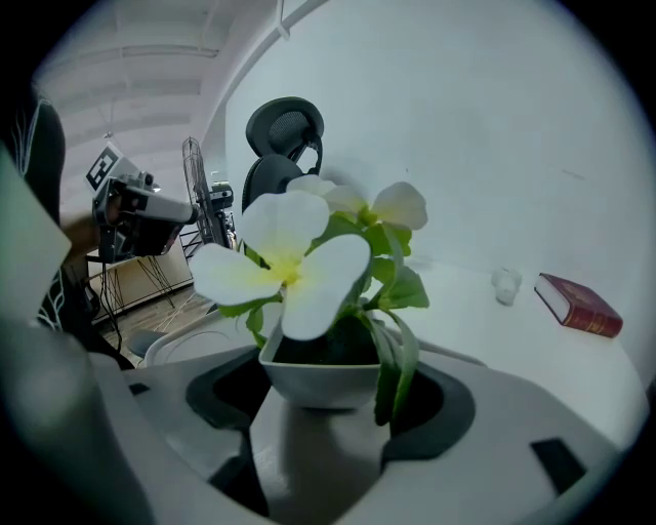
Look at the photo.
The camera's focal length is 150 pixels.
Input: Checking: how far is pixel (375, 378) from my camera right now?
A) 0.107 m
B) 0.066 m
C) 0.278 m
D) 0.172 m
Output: B
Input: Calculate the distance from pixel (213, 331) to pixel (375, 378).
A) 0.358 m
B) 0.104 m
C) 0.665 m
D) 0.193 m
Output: D
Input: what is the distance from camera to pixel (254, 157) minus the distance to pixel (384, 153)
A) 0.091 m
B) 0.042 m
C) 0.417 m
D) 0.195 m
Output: C
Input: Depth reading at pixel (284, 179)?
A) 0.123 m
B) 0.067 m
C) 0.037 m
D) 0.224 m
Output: D
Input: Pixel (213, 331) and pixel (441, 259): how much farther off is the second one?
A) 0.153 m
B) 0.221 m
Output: B
